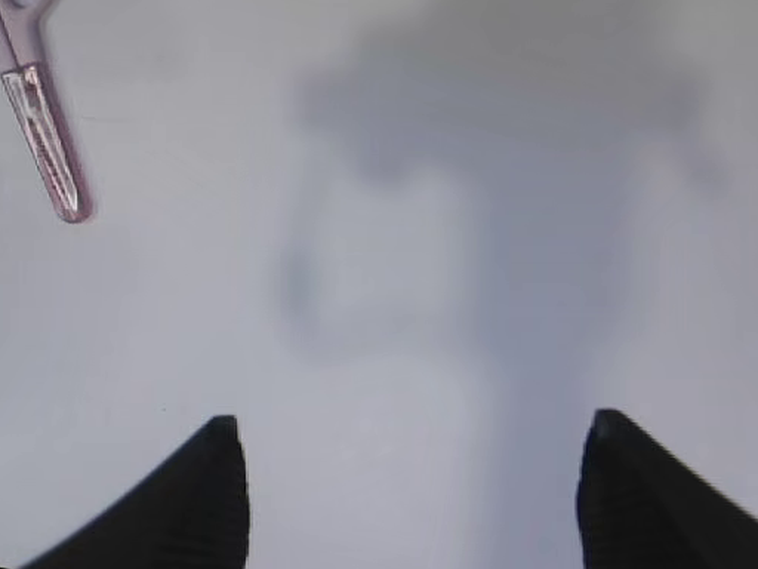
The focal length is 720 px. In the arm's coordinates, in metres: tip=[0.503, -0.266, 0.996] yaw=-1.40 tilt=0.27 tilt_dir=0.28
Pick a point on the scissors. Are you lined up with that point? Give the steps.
Scissors: at (8, 27)
Where the gripper would land: (415, 267)
Offset right in the image ~ -0.174 m
Offset up in the image ~ 0.103 m
Image right, in the arm's axes = (cos(yaw), sin(yaw)) = (cos(-1.40), sin(-1.40)) = (0.170, -0.985)
Image up, in the arm's axes = (-sin(yaw), cos(yaw)) = (0.985, 0.170)
Move = offset right * image right + offset up * image up = -0.174 * (0.170, -0.985) + 0.103 * (0.985, 0.170) = (0.072, 0.189) m
New position = tip + move = (0.503, -0.266) + (0.072, 0.189) = (0.575, -0.077) m
Length of the move = sqrt(0.072**2 + 0.189**2) = 0.202 m
Lined up (within 0.02 m)? 0.202 >= 0.02, so no
